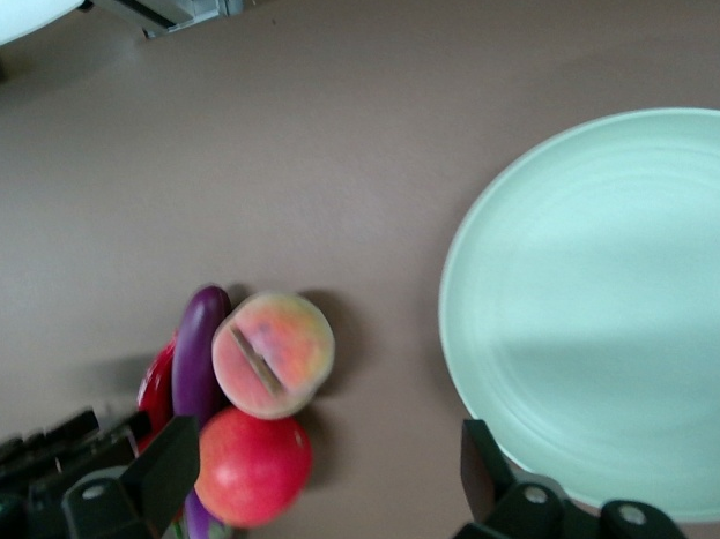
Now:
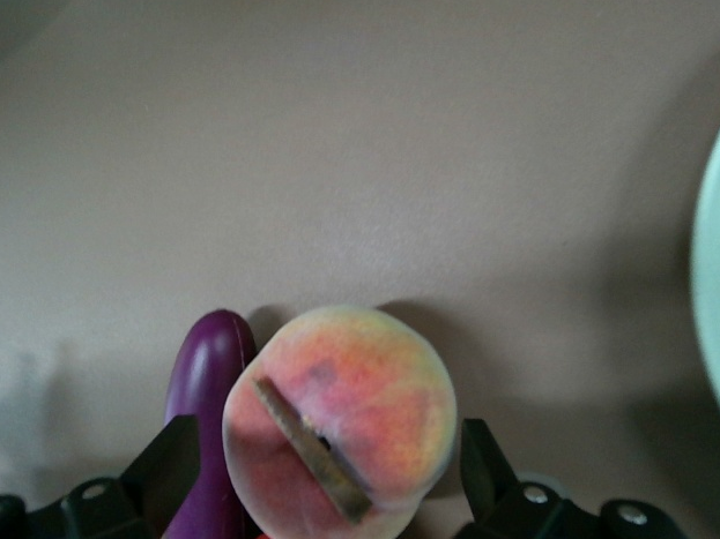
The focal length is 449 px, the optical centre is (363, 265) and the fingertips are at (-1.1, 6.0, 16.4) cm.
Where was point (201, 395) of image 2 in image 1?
[200, 331]
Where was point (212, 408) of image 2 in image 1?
[206, 338]
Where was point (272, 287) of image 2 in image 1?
[242, 272]
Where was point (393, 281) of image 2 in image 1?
[312, 276]
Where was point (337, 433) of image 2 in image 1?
[269, 357]
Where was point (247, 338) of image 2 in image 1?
[226, 301]
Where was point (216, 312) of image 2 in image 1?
[210, 287]
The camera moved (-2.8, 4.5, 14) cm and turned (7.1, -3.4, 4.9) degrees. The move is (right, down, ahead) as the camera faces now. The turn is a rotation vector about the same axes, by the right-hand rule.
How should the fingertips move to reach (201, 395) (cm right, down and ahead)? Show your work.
In image 1: (200, 331)
Lens distortion: small
Corrected for the turn = (200, 331) rotated by (-7.1, 3.4, -4.9) degrees = (234, 400)
Disparity in x = 234 − 201 = 33 px
Pixels from centre = 234 − 363 = -129 px
Depth = (focal length × move right − pixels from centre × move ahead) ÷ disparity = (449 × (-2.8) − (-129) × 14) ÷ 33 = (-1257.2 − (-1806)) ÷ 33 = 548.8 ÷ 33 = 16.6 cm
Right of the camera = (x − centre x) × depth ÷ focal length = (201 − 363) × 16.6 ÷ 449 = -6.0 cm
Down from the camera = (y − centre y) × depth ÷ focal length = (395 − 265) × 16.6 ÷ 449 = 4.8 cm
Offset = (right, down, depth) − fingertips = (-6.0, 4.8, 16.6) − (-1.1, 6.0, 16.4) = (-4.9, -1.2, 0.2) cm
If I closed now, would that point be between the fingertips? maybe
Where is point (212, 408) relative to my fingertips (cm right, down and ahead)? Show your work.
In image 1: (206, 338)
Lens distortion: small
Corrected for the turn = (206, 338) rotated by (-7.1, 3.4, -4.9) degrees = (240, 407)
Disparity in x = 240 − 212 = 28 px
Pixels from centre = 240 − 363 = -123 px
Depth = (focal length × move right − pixels from centre × move ahead) ÷ disparity = (449 × (-2.8) − (-123) × 14) ÷ 28 = (-1257.2 − (-1722)) ÷ 28 = 464.8 ÷ 28 = 16.6 cm
Right of the camera = (x − centre x) × depth ÷ focal length = (212 − 363) × 16.6 ÷ 449 = -5.6 cm
Down from the camera = (y − centre y) × depth ÷ focal length = (408 − 265) × 16.6 ÷ 449 = 5.3 cm
Offset = (right, down, depth) − fingertips = (-5.6, 5.3, 16.6) − (-1.1, 6.0, 16.4) = (-4.5, -0.7, 0.2) cm
If I closed now, would that point be between the fingertips? maybe
